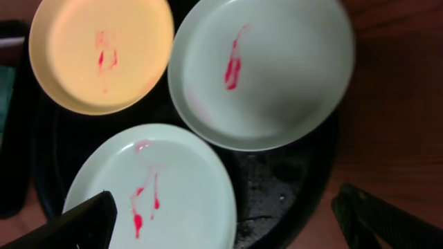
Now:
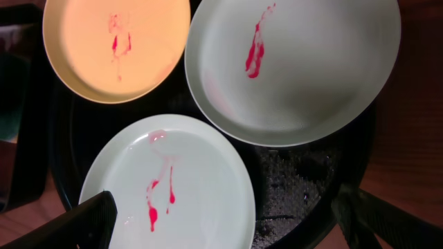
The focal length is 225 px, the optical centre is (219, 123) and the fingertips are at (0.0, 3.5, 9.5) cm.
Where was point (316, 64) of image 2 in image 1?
[288, 76]
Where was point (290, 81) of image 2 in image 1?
[265, 91]
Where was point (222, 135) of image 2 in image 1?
[204, 142]
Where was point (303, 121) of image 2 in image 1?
[278, 127]
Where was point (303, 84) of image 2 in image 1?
[277, 94]
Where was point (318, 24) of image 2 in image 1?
[288, 41]
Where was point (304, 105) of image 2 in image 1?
[278, 113]
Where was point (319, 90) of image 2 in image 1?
[291, 99]
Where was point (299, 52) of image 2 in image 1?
[272, 65]
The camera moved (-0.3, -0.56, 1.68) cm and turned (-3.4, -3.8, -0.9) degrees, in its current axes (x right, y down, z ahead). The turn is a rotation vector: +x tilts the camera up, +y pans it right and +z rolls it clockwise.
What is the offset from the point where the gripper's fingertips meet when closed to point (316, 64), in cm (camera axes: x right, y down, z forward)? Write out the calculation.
Match in image 1: (288, 76)
Lens distortion: small
Without the rotation = (288, 76) rotated by (3.4, 3.8, 0.9) degrees = (307, 62)
Shift in x = 307 − 316 = -9 px, too small to triangulate
Depth by eye ≈ 20.2 cm
Right of the camera = (x − centre x) × depth / focal length = (316 − 219) × 20.2 / 225 = 8.7 cm
Down from the camera = (y − centre y) × depth / focal length = (64 − 123) × 20.2 / 225 = -5.3 cm
Offset = (right, down, depth) − fingertips = (8.7, -5.3, 20.2) − (0.0, 3.5, 9.5) = (8.7, -8.8, 10.7) cm
Between the fingers? no
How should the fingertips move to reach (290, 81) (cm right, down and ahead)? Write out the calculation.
Match in image 1: (265, 91)
Lens distortion: small
Without the rotation = (265, 91) rotated by (3.4, 3.8, 0.9) degrees = (282, 77)
Shift in x = 282 − 290 = -8 px, too small to triangulate
Depth by eye ≈ 21.0 cm
Right of the camera = (x − centre x) × depth / focal length = (290 − 219) × 21.0 / 225 = 6.6 cm
Down from the camera = (y − centre y) × depth / focal length = (81 − 123) × 21.0 / 225 = -3.9 cm
Offset = (right, down, depth) − fingertips = (6.6, -3.9, 21.0) − (0.0, 3.5, 9.5) = (6.6, -7.4, 11.5) cm
Between the fingers? no
